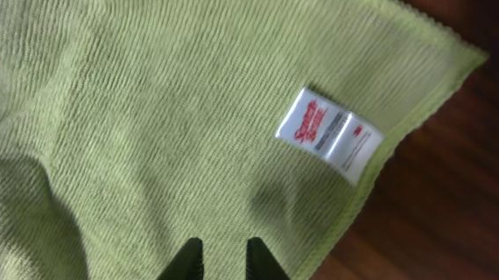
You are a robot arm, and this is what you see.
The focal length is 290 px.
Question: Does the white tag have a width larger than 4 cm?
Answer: nope

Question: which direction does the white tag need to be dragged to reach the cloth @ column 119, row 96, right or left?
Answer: left

